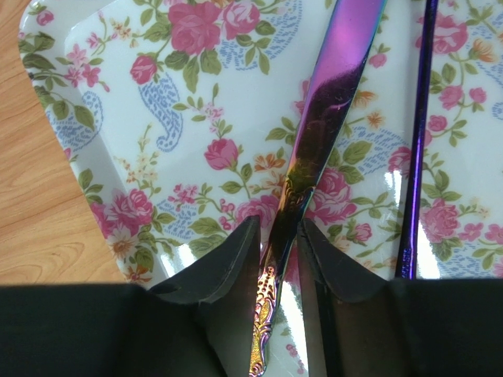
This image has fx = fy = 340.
After a horizontal flip (left swapped with right), which half of the image would the wider purple utensil at 327,102 be in, left or right?
Left.
If a person looks straight into the lens, is the slimmer purple utensil at 419,141 on their left side relative to the wider purple utensil at 327,102?
Yes.
With sorted(objs, key=lambda o: -o.x), would the slimmer purple utensil at 419,141 appear before or after a detection at the image's centre column?
Before.
